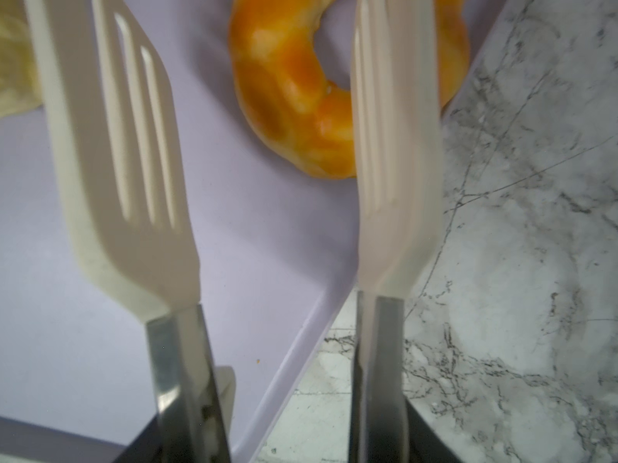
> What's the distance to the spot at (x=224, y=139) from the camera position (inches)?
about 4.8 in
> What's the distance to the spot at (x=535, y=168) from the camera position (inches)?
about 6.7 in
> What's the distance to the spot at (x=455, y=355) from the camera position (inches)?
about 7.8 in
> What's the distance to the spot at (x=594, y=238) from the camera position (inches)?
about 7.7 in
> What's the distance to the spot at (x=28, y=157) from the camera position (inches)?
about 4.2 in
